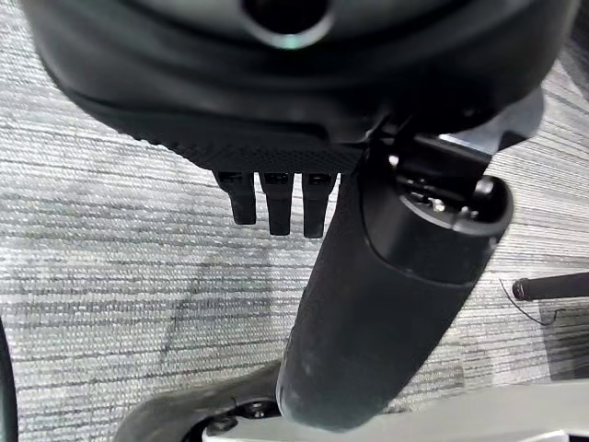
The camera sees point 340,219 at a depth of 7.3 centimetres.
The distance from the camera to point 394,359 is 7.5 centimetres.
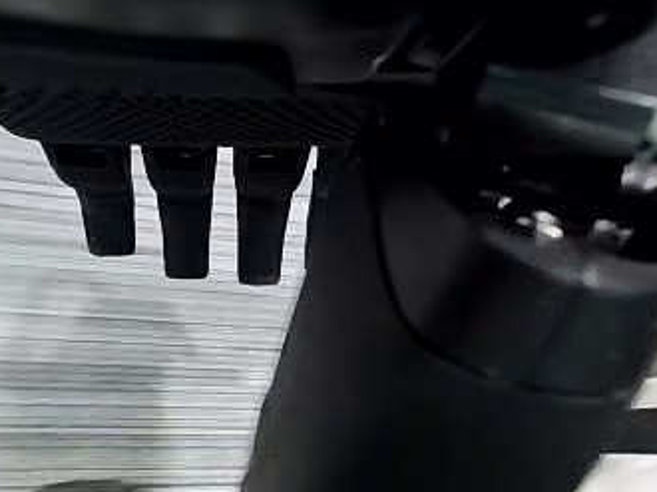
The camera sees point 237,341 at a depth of 60.4 centimetres.
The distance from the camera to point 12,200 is 54.3 centimetres.
